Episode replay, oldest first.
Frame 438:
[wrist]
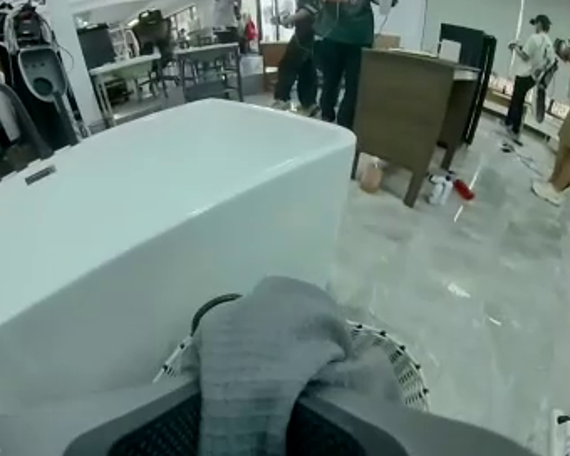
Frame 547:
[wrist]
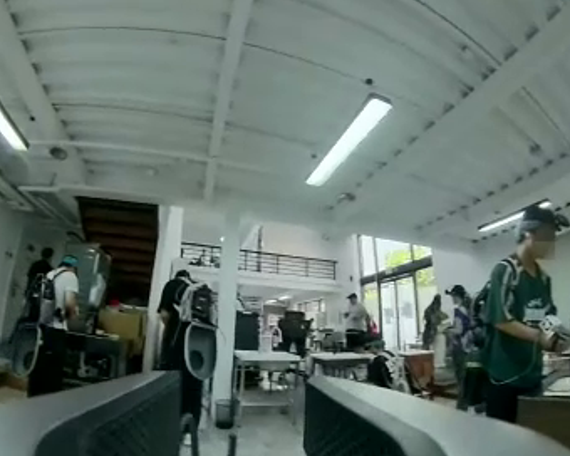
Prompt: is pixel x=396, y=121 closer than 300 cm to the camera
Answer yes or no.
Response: Yes.

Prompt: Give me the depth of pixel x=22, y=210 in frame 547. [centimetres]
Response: Approx. 297.7 cm.

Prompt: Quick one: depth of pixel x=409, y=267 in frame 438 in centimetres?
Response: Approx. 107.8 cm.

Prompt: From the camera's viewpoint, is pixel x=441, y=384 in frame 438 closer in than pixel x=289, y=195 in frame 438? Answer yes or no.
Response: No.

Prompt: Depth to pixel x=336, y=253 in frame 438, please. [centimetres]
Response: Approx. 111.6 cm.

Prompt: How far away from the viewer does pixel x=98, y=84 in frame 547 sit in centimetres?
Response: Approx. 161.9 cm.

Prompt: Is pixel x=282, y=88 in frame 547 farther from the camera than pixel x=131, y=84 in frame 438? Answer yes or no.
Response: No.

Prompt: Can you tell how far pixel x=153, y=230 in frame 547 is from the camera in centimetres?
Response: Approx. 362.8 cm.

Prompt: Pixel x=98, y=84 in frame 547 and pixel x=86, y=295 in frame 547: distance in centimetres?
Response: Approx. 242.8 cm.

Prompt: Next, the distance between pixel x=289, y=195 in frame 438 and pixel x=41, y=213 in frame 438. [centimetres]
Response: Approx. 81.6 cm.

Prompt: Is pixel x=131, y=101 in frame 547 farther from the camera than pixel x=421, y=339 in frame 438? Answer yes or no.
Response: Yes.

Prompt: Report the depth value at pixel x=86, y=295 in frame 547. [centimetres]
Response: Approx. 247.8 cm.

